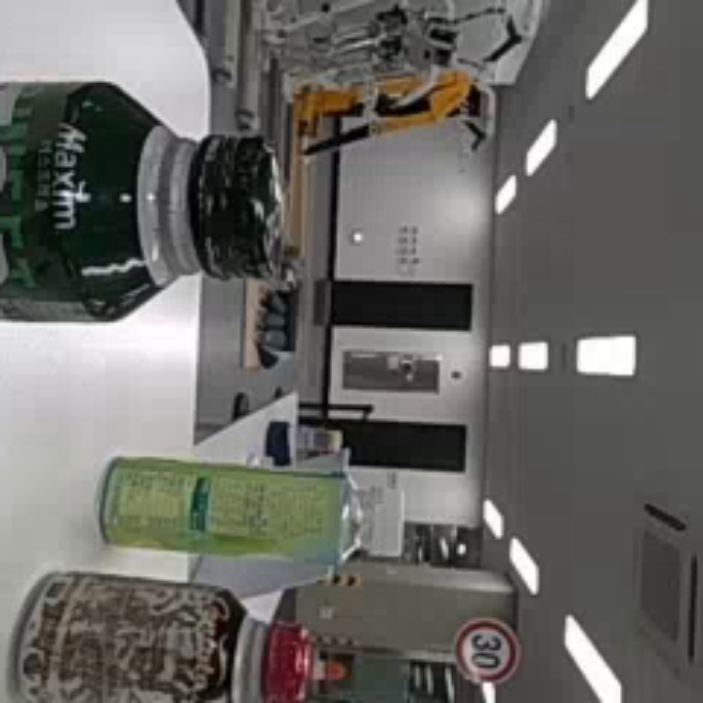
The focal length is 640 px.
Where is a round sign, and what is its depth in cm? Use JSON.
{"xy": [487, 642], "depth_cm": 455.5}
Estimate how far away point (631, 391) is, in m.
4.66
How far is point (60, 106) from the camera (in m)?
0.15
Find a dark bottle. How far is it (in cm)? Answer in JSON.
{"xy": [130, 640], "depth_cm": 28.7}
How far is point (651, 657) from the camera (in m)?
4.01
